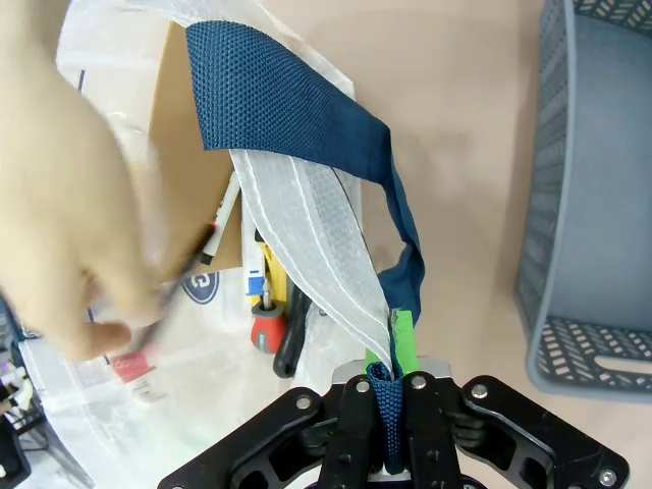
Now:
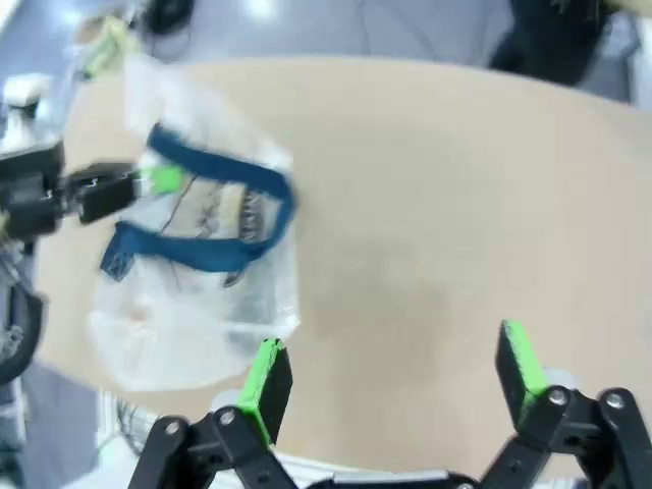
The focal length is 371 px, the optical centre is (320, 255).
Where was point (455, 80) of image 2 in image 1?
out of view
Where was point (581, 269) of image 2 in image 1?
out of view
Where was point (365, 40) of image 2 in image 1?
out of view
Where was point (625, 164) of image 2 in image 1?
out of view
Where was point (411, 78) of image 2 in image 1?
out of view
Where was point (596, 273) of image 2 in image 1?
out of view
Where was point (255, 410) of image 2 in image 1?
on the gripper
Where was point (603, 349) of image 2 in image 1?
out of view
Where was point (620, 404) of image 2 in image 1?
on the gripper
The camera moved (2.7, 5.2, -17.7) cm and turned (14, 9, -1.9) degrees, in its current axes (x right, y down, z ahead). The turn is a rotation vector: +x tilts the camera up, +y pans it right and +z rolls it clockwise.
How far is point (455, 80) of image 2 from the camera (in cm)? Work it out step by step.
In image 1: out of view, so can't triangulate
Depth by eye ≈ 50.3 cm
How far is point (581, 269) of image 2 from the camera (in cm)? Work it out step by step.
In image 1: out of view, so can't triangulate
Depth by eye ≈ 42.5 cm
